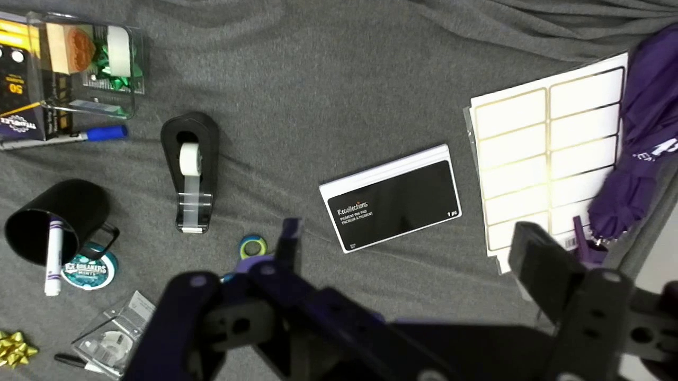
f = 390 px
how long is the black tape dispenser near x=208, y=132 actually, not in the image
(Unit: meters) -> Around 0.159 m
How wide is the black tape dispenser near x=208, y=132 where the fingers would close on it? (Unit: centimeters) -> Around 5.9 cm
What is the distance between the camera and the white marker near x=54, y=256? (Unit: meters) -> Around 0.474 m
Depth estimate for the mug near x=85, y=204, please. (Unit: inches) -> Around 19.9 in
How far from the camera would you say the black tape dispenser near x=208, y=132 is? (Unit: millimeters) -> Around 487 mm
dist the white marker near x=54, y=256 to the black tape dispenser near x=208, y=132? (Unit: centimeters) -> Around 24.1 cm
